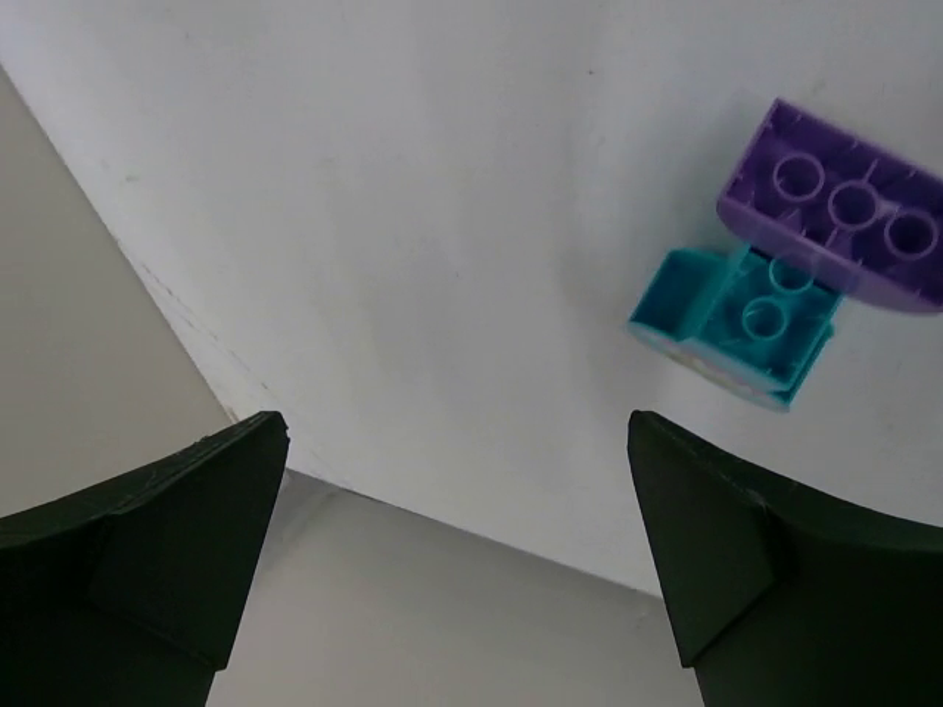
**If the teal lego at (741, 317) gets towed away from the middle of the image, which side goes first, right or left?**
right

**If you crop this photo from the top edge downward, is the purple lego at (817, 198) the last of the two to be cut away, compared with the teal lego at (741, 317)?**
no

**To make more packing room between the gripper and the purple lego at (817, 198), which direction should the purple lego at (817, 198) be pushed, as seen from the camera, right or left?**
right

